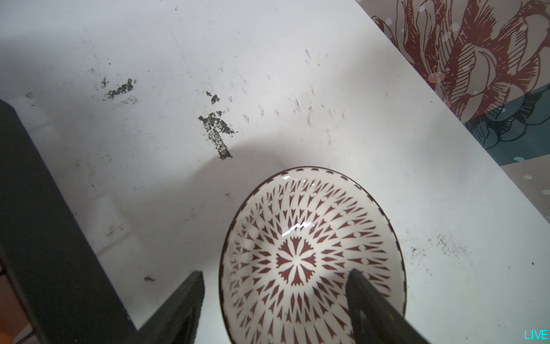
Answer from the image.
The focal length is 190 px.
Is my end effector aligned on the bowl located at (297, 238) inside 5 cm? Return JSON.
{"estimate": true}
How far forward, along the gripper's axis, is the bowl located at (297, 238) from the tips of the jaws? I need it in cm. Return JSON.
{"estimate_cm": 5.6}
